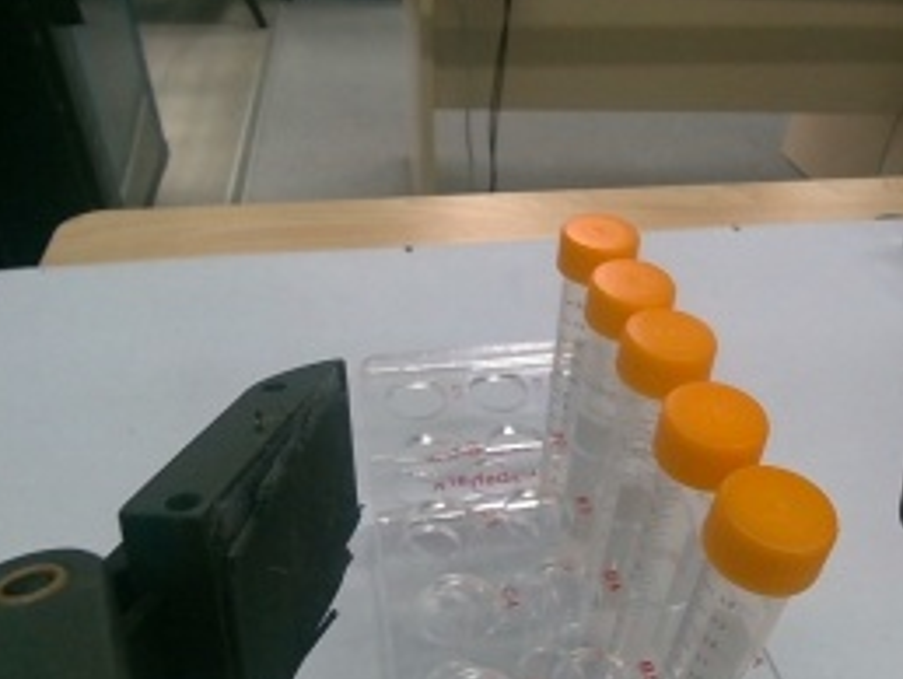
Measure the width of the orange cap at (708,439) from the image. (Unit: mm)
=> About 19 mm
